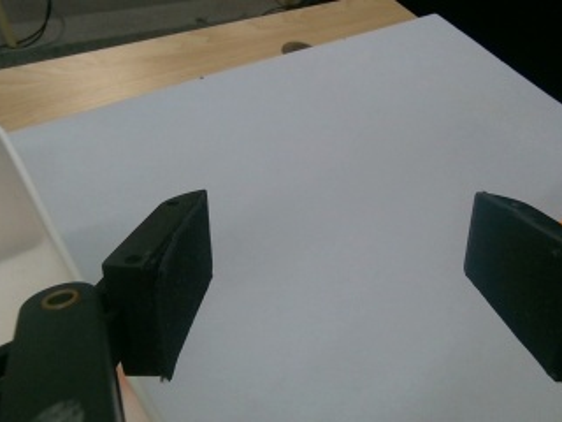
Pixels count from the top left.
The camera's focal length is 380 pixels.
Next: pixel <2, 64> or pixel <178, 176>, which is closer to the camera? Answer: Pixel <178, 176>
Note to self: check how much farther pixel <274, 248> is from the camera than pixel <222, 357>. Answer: Approx. 4.9 centimetres
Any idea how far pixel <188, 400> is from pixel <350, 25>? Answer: Approx. 50.4 centimetres
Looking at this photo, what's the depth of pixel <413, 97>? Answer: Approx. 42.1 centimetres
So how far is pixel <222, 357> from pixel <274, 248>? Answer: Approx. 8.4 centimetres
